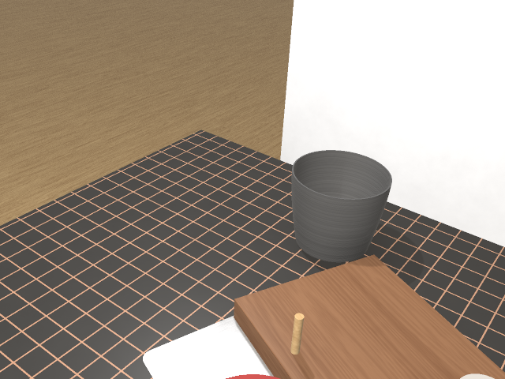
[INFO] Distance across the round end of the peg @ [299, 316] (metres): 0.007m
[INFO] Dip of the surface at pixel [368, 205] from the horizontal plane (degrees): 87°
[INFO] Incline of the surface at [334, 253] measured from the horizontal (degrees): 79°
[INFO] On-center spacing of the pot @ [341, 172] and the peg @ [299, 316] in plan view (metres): 0.197m
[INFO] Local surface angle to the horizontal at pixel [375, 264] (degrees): 0°
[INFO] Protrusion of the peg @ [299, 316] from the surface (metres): 0.039m
